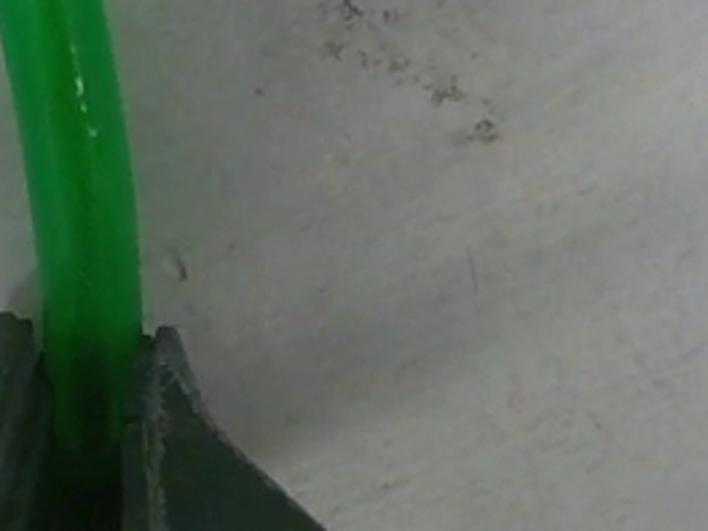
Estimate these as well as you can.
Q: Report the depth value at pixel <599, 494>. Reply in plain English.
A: Somewhere near 18.4 centimetres.
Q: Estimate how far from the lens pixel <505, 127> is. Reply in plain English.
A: Roughly 15.8 centimetres from the viewpoint.
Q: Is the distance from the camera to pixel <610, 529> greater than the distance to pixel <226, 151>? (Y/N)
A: Y
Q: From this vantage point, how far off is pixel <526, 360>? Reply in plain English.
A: Looks like 17.2 centimetres.
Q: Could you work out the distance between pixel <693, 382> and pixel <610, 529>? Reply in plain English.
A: Straight line: 2.6 centimetres.
